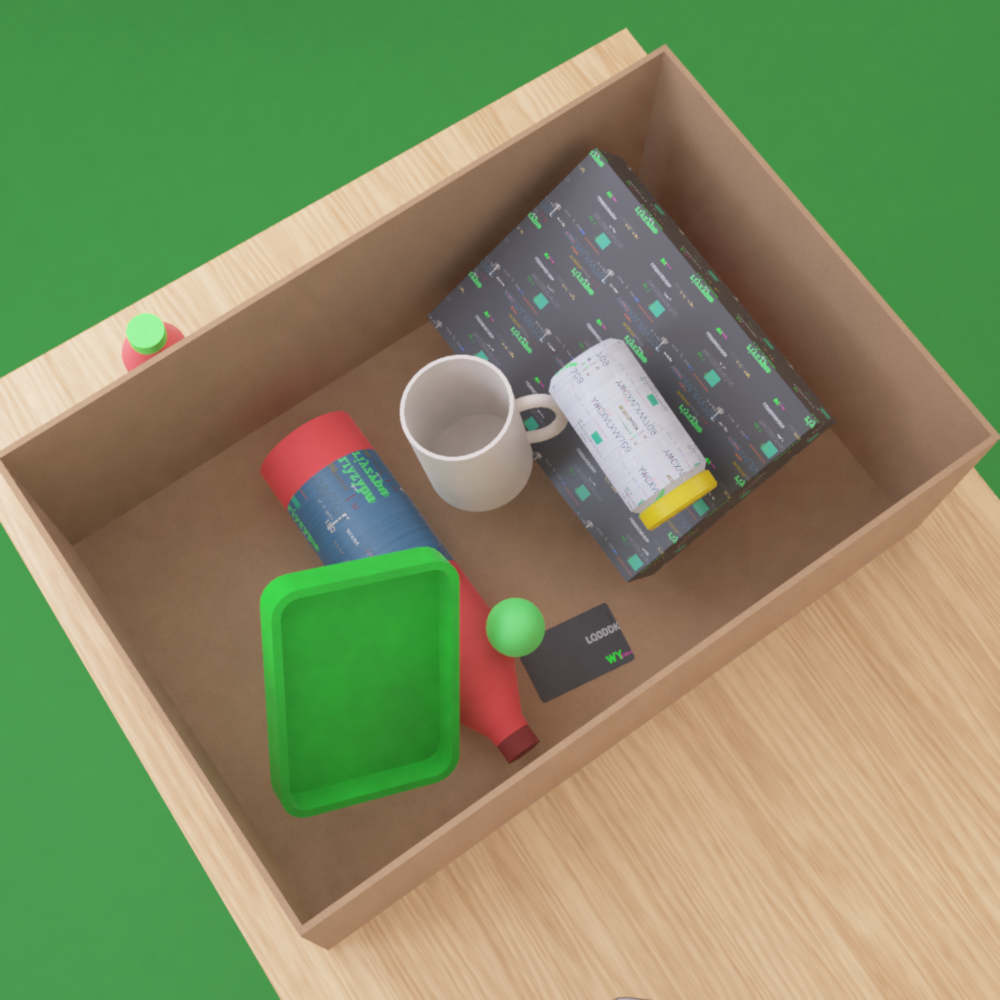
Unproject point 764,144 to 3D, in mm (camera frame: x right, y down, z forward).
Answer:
(425, -571, 2519)

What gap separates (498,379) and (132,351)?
0.300m

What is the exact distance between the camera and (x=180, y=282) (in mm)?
1394

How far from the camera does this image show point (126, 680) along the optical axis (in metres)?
1.281

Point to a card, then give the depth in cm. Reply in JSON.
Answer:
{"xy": [577, 653], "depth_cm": 129.2}

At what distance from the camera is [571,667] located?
1.288 metres

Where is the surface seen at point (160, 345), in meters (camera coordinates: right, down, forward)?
(-0.268, -0.122, 1.239)

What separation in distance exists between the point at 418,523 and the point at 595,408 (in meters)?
0.192

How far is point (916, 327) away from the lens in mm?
2423

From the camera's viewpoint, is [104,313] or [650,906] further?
[104,313]

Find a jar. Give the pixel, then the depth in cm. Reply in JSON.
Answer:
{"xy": [631, 432], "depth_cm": 113.6}

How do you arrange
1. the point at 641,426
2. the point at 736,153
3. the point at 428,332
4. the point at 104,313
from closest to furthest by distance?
the point at 641,426
the point at 736,153
the point at 428,332
the point at 104,313

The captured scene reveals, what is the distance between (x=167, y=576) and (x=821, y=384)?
1.878ft

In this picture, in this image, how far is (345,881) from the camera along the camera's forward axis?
4.040ft

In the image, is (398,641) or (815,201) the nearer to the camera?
(398,641)

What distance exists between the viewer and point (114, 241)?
8.006ft

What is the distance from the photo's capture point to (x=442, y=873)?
1.238 metres

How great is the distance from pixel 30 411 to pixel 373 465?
1.051 feet

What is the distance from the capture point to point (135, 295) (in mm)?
2412
